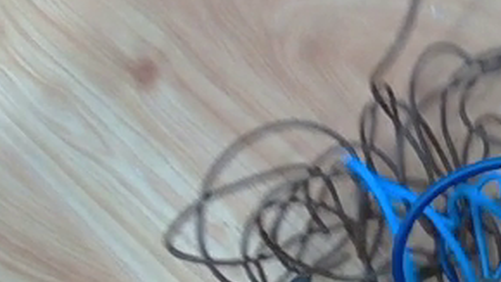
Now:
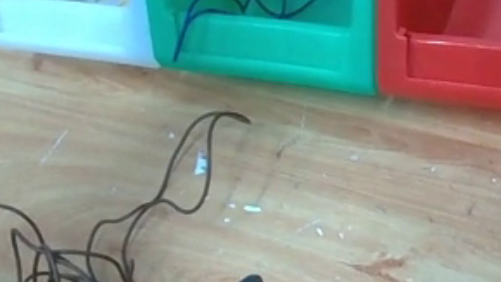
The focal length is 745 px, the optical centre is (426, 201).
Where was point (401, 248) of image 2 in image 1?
out of view
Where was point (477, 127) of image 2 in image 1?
out of view
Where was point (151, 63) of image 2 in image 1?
out of view
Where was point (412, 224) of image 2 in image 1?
out of view
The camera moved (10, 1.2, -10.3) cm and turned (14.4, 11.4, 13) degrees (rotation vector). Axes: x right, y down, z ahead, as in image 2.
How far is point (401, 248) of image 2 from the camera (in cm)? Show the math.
Same point in image 1: out of view, so can't triangulate
Depth by eye: about 32.8 cm
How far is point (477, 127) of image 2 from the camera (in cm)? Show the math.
Same point in image 1: out of view, so can't triangulate
Depth by eye: about 34.8 cm
